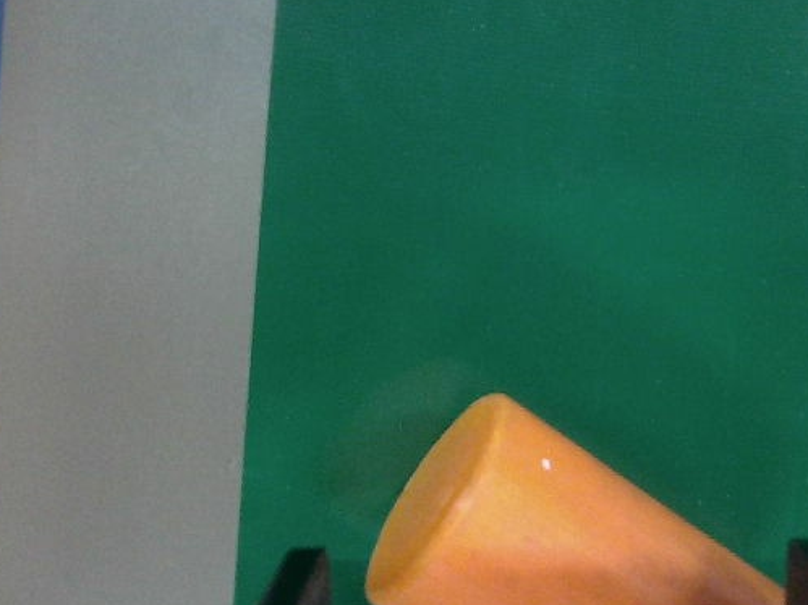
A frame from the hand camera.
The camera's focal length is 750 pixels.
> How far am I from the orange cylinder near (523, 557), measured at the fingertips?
About 3.2 centimeters.
